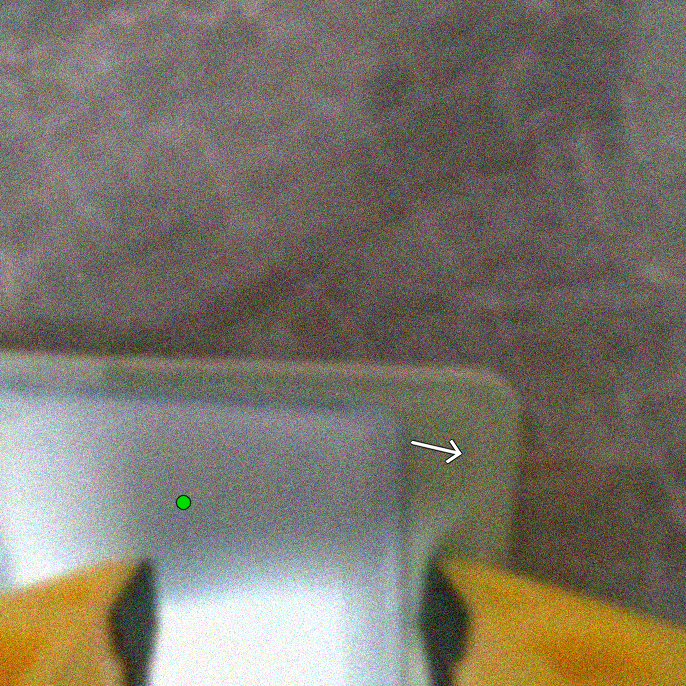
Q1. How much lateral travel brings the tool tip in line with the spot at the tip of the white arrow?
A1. 0.9 inches right

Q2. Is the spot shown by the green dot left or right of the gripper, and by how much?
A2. 0.6 inches left

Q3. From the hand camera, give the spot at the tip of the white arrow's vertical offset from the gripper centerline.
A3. 0.9 inches up

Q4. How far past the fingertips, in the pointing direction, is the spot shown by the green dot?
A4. 0.4 inches

